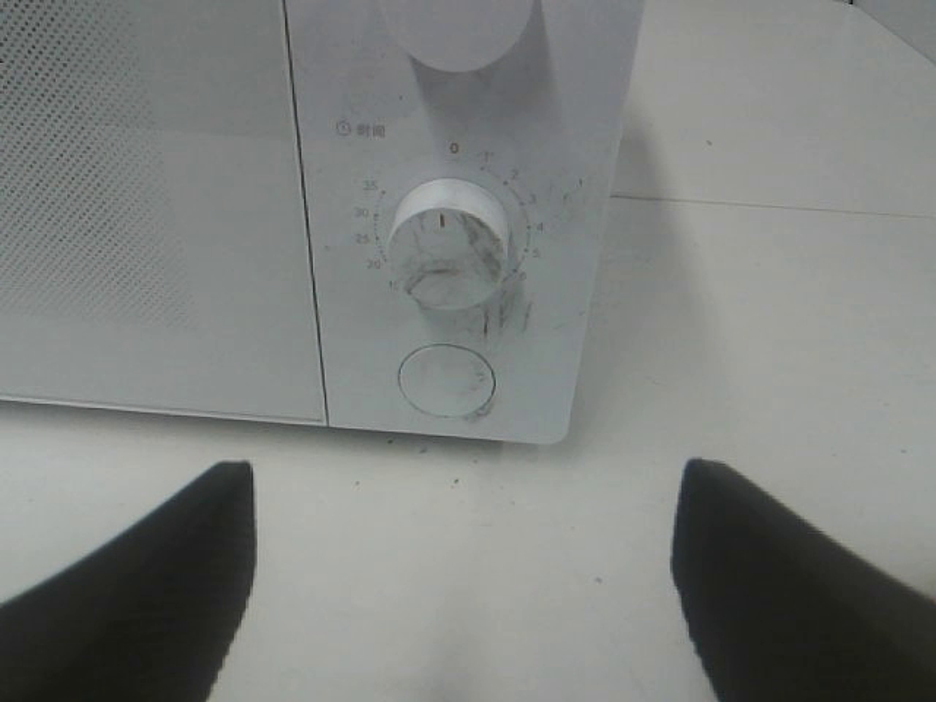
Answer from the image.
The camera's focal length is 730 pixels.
Locate the round white dial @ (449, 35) in 3D relative to the camera. Output x, y, z in cm, where the axes are x right, y down, z forward. -> [-0.4, -7.0, 17.9]
If the camera's axes are x right, y down, z forward, what are the coordinates of the timer knob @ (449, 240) relative to the camera, in cm? -> [-0.5, -2.4, 21.2]
